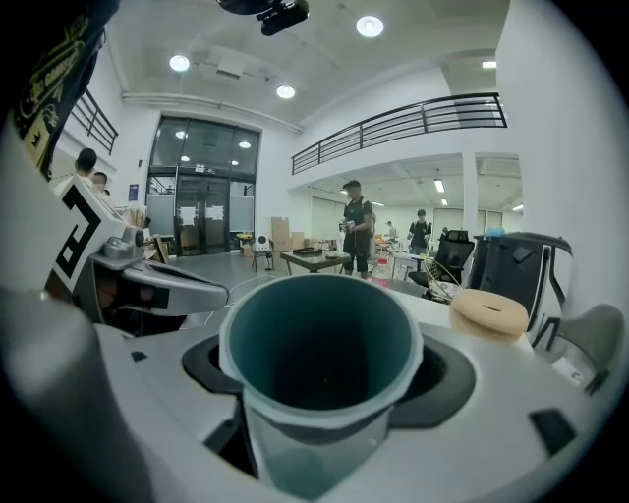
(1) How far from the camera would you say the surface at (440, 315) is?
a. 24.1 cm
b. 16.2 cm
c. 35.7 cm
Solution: c. 35.7 cm
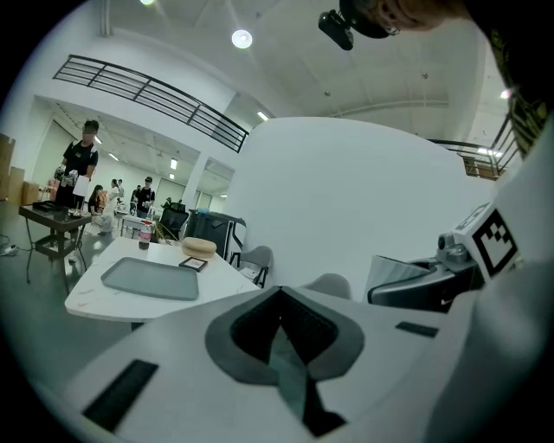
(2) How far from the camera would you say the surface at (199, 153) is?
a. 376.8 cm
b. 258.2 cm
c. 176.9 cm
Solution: b. 258.2 cm
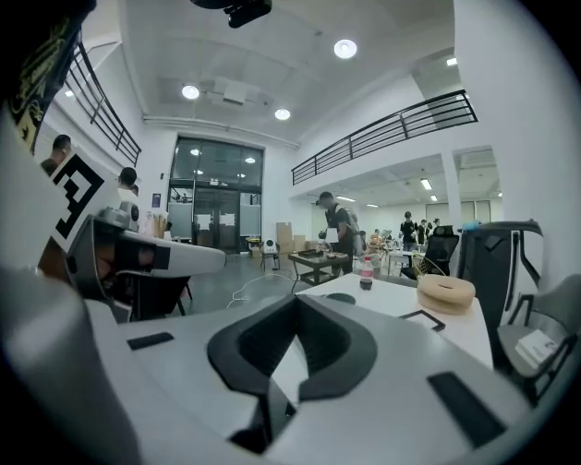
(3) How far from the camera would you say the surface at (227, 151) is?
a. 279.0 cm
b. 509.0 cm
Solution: b. 509.0 cm
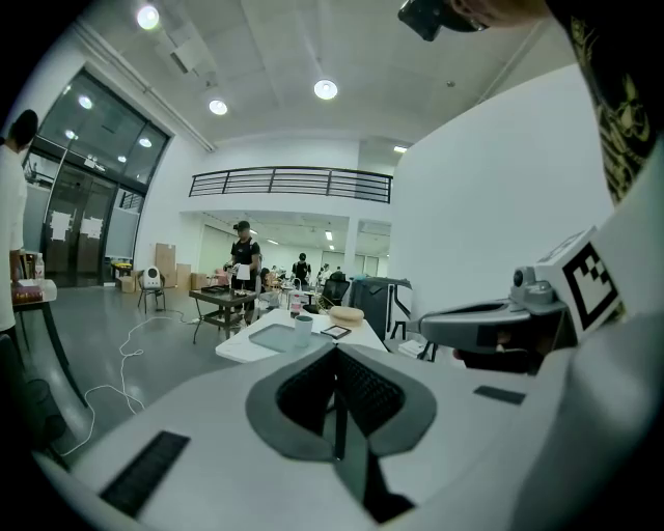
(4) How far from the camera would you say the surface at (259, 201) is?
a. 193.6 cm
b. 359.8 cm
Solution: b. 359.8 cm
